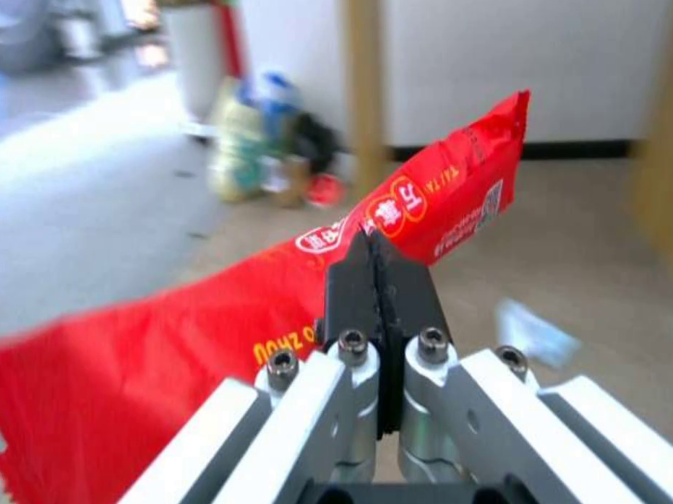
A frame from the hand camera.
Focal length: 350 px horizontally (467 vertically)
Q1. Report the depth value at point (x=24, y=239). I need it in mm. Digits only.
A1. 1276

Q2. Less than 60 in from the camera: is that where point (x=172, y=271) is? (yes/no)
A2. Yes.

